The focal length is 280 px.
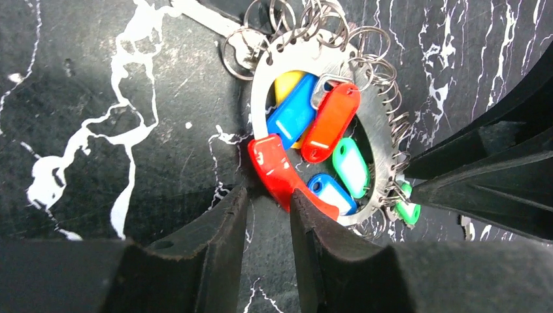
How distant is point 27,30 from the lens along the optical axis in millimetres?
94

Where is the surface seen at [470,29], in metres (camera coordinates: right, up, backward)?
(0.160, 0.105, -0.234)

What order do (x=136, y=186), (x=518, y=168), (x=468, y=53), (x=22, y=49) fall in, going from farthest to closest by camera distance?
(x=468, y=53) > (x=518, y=168) > (x=136, y=186) > (x=22, y=49)

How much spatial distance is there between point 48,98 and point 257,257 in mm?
126

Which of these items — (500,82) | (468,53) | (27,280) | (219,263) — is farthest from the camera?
(500,82)

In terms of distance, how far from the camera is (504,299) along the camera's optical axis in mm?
30

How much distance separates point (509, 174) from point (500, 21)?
175mm

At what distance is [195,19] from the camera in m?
0.12

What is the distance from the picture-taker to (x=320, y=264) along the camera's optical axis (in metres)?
0.06

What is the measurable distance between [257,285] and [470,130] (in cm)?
17.6

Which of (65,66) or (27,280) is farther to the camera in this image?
(65,66)

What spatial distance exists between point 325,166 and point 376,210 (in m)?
0.07

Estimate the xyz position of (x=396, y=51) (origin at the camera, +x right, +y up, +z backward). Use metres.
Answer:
(0.081, 0.071, -0.192)

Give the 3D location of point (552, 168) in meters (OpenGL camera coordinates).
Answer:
(0.150, -0.006, -0.155)

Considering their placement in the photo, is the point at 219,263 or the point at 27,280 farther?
the point at 219,263

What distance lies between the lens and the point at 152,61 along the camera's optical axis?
0.380 ft

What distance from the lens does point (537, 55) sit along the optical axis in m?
0.32

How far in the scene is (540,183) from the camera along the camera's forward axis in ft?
0.53

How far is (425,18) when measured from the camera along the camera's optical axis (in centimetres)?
20.2

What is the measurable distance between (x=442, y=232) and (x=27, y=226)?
31.8 cm

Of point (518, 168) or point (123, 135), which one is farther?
point (518, 168)

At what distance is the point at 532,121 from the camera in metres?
0.18

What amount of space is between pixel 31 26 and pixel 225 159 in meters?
0.09
